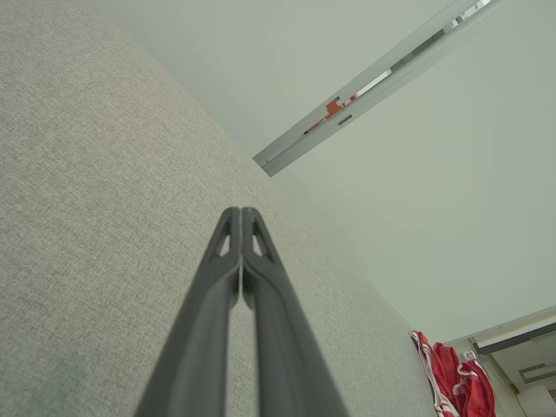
the point at (x=372, y=195) distance from viewpoint: 856 mm
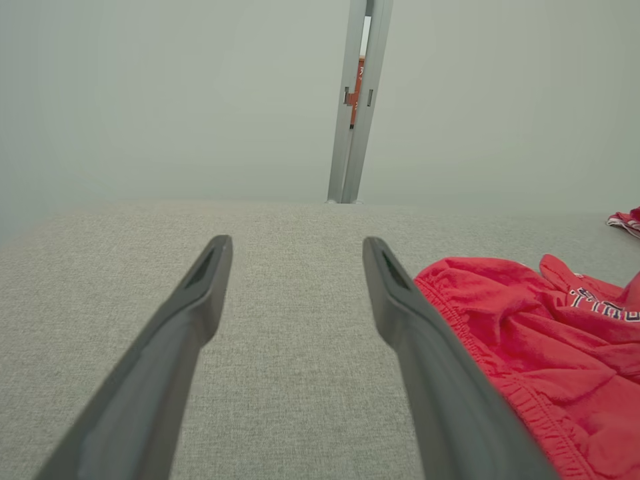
the point at (x=577, y=197) distance from viewpoint: 921 mm
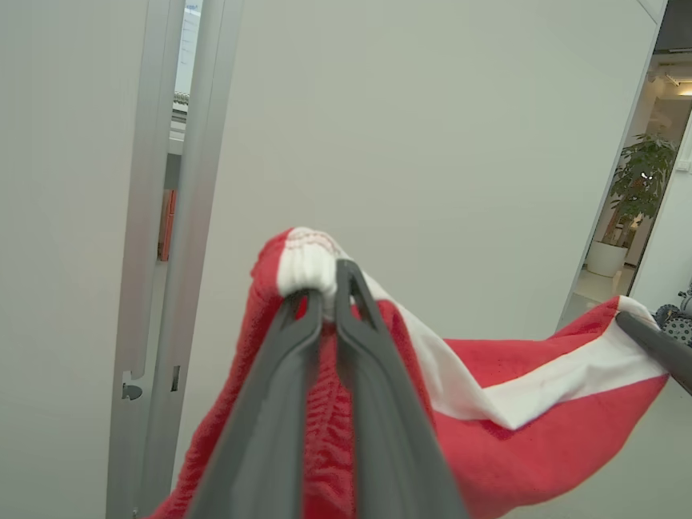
the point at (x=582, y=65) distance from viewpoint: 730 mm
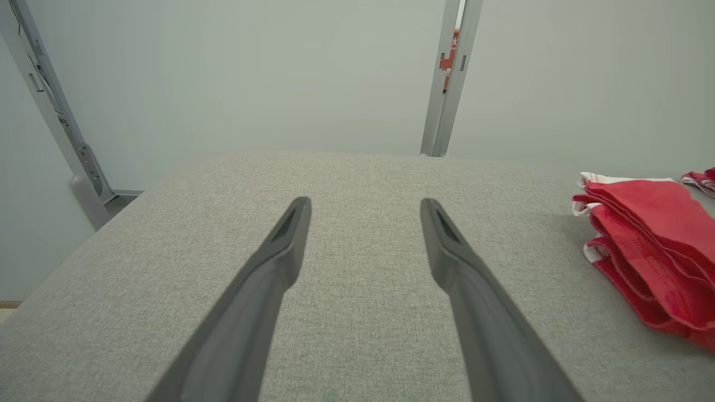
the point at (x=165, y=248) distance from viewpoint: 259 mm
